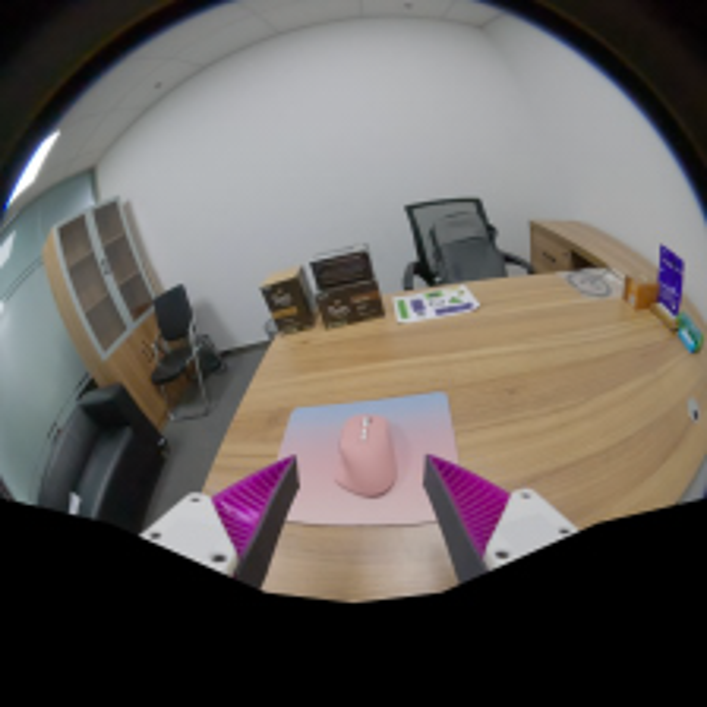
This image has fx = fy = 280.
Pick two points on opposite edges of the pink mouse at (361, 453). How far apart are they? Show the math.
Physical span ~ 6.1 cm
Edge pixels: (342, 451), (392, 458)
Span in pixels = sqrt((392 - 342)**2 + (458 - 451)**2) = 50 px
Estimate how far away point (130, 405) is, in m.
1.177
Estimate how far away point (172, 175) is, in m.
1.410
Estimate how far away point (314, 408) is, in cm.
46.5
